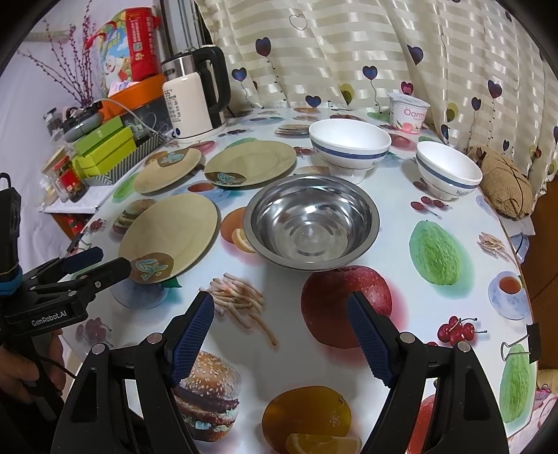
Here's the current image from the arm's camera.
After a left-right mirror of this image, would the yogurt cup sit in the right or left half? left
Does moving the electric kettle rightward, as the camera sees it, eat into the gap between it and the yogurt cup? yes
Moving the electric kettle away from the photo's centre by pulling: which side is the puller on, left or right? left
